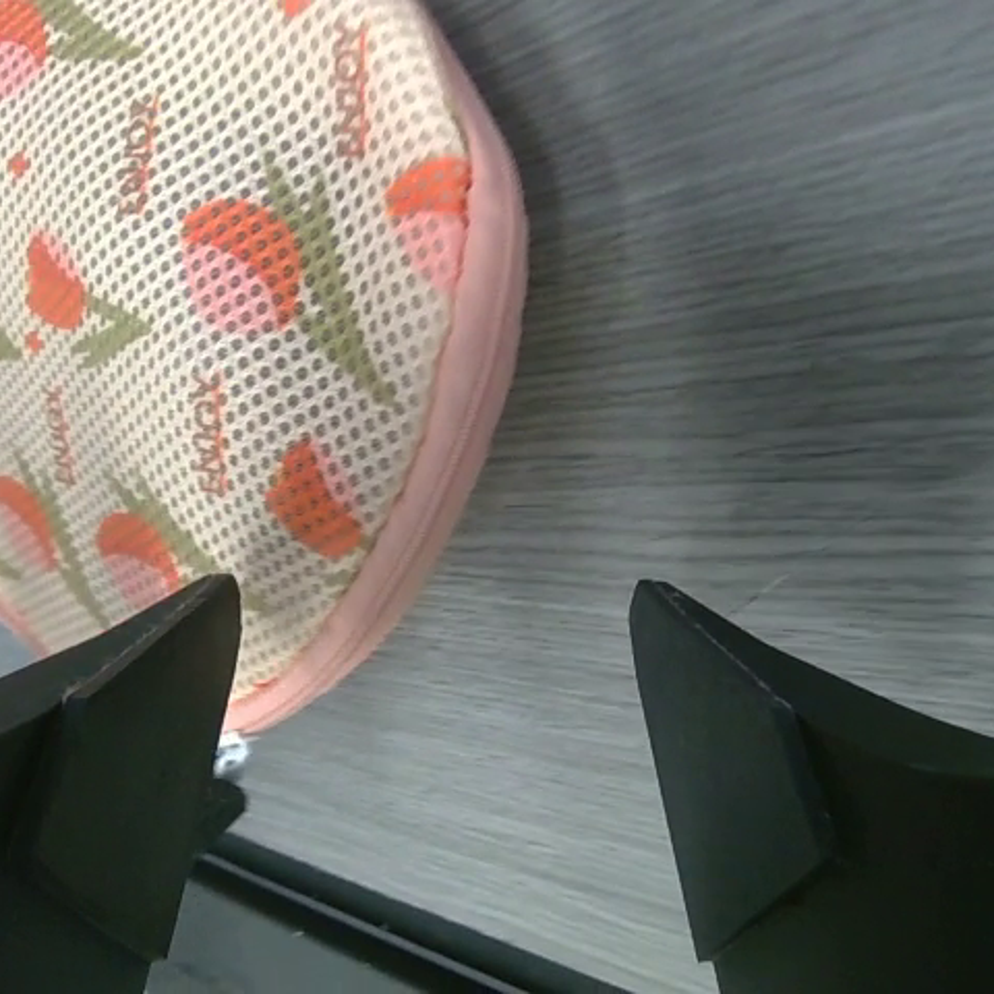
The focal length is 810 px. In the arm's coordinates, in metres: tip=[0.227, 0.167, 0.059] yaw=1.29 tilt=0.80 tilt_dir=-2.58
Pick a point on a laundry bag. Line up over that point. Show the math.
Laundry bag: at (156, 278)
Spot straight below the gripper: (555, 518)
Offset right in the image ≈ -0.061 m
Offset up in the image ≈ 0.053 m
Image right, in the arm's axes = (cos(yaw), sin(yaw)) = (cos(1.29), sin(1.29)) = (0.277, 0.961)
Image up, in the arm's axes = (-sin(yaw), cos(yaw)) = (-0.961, 0.277)
Move = offset right × image right + offset up × image up = -0.061 × (0.277, 0.961) + 0.053 × (-0.961, 0.277) = (-0.068, -0.044) m
New position = tip + move = (0.227, 0.167) + (-0.068, -0.044) = (0.159, 0.123) m
Distance to move = √((-0.068)² + (-0.044)²) = 0.081 m
Already lined up (within 0.02 m)? 0.081 ≥ 0.02, so no
